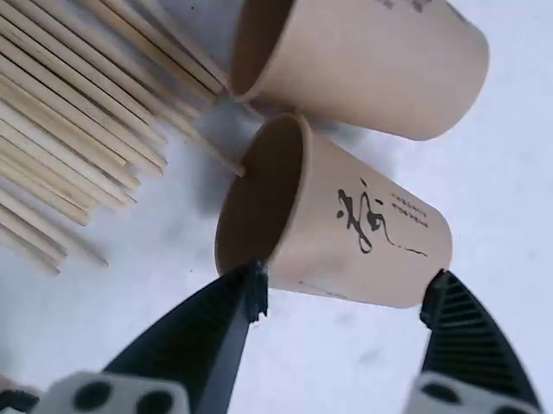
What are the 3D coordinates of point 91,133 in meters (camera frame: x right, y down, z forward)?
(-0.080, -0.030, 0.175)

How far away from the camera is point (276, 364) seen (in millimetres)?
254

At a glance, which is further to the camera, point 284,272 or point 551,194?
point 551,194

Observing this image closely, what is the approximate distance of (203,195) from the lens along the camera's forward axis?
0.677 feet

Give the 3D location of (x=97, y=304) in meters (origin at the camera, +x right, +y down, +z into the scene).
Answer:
(-0.091, 0.054, 0.205)

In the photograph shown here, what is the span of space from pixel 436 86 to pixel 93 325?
20.3 cm

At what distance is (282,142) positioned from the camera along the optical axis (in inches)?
7.51

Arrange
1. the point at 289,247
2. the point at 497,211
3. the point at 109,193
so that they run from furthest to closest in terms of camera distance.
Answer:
the point at 497,211, the point at 109,193, the point at 289,247

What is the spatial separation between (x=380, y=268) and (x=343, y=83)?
78 millimetres

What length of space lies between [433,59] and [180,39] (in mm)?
108

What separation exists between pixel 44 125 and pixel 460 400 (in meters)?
0.179

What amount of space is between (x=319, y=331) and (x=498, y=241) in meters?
0.135

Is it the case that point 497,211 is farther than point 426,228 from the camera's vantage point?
Yes

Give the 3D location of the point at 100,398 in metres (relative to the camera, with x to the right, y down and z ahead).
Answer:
(-0.031, 0.036, 0.072)

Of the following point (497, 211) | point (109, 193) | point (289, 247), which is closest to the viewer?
point (289, 247)

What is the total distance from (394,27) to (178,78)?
3.70 inches

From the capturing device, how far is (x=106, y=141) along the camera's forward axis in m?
0.178

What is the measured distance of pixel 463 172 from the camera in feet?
0.793

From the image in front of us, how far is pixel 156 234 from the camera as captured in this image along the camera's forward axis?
0.673 feet

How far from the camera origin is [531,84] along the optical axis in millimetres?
239

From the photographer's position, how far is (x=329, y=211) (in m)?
0.144

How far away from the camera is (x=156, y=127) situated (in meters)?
0.185
